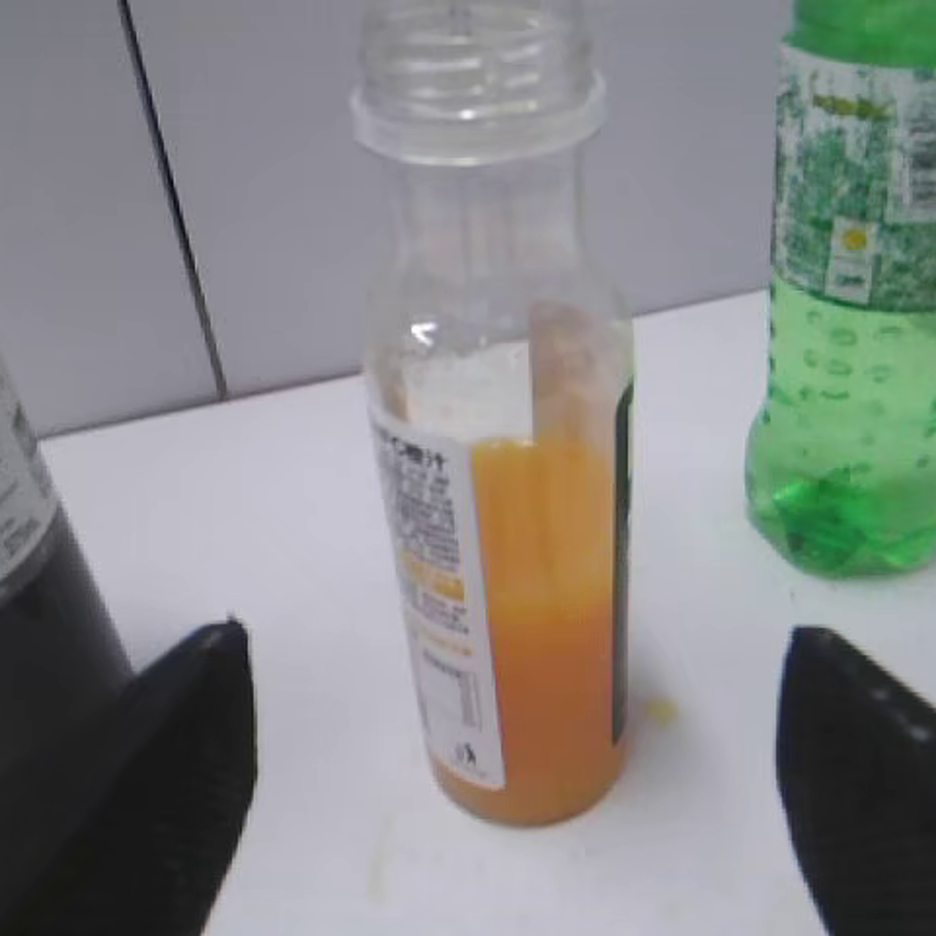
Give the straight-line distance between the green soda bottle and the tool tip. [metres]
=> 0.162 meters
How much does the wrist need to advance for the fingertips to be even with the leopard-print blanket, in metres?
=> I don't see any leopard-print blanket in this image.
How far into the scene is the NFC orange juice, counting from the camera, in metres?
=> 0.172 meters
